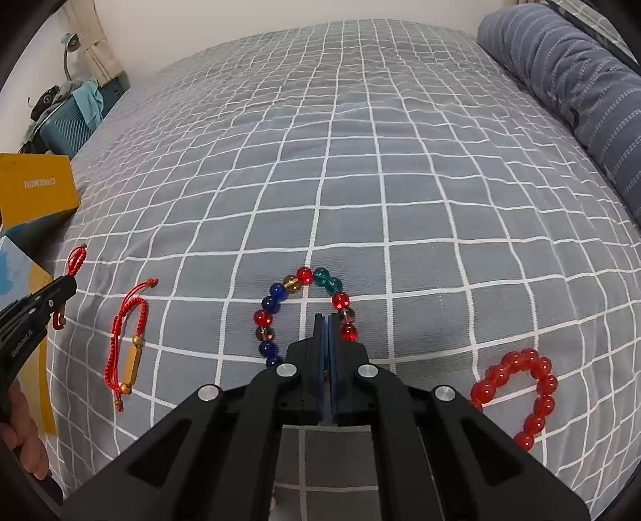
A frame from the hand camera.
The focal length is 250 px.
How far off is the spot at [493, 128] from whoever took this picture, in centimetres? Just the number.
24.2
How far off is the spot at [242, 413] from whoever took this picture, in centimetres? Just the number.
5.4
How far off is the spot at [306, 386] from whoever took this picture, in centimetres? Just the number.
7.2
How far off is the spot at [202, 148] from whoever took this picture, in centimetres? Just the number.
26.9
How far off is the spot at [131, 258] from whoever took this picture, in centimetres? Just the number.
17.8
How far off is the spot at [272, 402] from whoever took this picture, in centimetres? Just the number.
6.0
